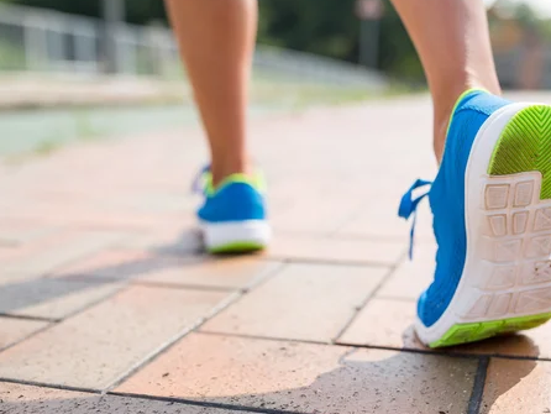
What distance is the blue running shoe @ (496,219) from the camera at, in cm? 84.1 cm.
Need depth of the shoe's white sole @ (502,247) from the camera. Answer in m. 0.853 m.
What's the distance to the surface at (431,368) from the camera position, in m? 0.877 m.
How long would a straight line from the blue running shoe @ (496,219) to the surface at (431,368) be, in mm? 127 mm.
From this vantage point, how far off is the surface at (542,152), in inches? 32.5 in.
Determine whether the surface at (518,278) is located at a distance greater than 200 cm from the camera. Nope.
